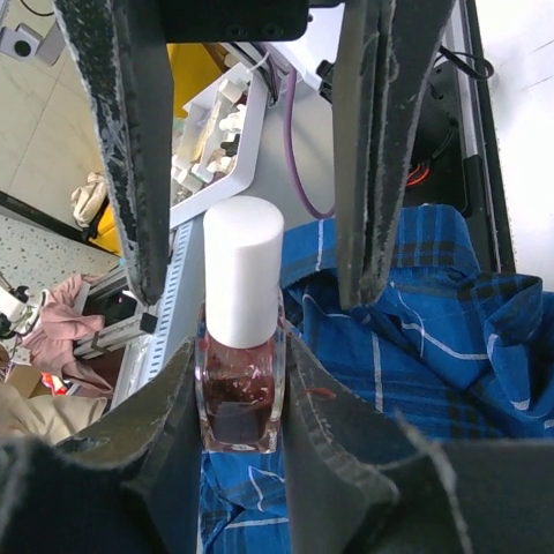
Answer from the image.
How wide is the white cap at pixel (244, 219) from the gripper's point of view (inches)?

Around 0.6 inches, I'd say.

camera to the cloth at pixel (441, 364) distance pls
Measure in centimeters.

The depth is 28.4 centimeters.

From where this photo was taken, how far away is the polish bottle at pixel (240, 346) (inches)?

4.2 inches, roughly.

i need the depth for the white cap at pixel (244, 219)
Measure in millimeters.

Maybe 93 millimeters.

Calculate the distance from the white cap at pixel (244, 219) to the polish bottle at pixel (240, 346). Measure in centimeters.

Somewhere around 3.0 centimeters.

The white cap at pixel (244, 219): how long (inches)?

I'd say 1.3 inches.

